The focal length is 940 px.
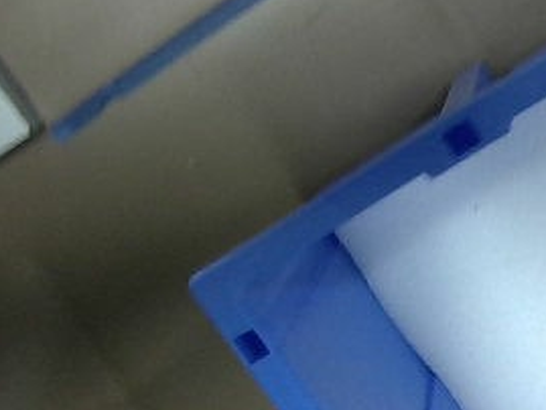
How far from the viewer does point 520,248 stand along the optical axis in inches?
15.40

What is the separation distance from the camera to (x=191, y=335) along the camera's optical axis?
464 millimetres

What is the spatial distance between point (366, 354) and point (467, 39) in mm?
141

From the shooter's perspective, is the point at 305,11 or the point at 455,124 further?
the point at 305,11

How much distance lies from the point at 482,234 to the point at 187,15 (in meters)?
0.163

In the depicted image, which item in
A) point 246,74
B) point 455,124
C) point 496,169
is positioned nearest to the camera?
point 455,124

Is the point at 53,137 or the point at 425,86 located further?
the point at 53,137

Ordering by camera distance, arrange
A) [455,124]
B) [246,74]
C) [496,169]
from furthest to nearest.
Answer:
[246,74] > [496,169] > [455,124]

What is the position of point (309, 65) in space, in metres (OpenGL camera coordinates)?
(0.016, 0.062, -0.417)

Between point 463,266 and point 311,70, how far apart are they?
0.360 ft

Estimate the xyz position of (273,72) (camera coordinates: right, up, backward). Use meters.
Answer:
(0.000, 0.060, -0.422)

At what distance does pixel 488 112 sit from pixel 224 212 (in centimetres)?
20.0

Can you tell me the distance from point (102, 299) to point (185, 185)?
0.073 meters

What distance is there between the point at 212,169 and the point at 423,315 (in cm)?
11.8

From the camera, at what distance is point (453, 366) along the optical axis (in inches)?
16.18

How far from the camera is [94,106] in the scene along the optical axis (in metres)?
0.447

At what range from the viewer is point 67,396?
1.603 ft

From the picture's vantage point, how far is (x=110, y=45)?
1.437 feet

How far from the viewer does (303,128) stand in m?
0.425

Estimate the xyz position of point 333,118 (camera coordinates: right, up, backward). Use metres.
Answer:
(0.027, 0.039, -0.420)

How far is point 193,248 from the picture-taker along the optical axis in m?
0.453

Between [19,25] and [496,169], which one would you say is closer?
[496,169]

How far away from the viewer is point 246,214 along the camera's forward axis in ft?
1.449
